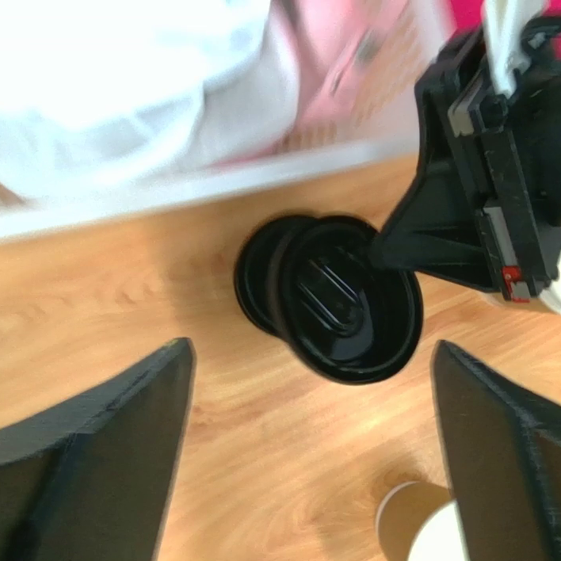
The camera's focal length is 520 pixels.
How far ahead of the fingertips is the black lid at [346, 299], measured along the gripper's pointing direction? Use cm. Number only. 9.9
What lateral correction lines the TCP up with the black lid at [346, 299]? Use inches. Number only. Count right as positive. +0.7
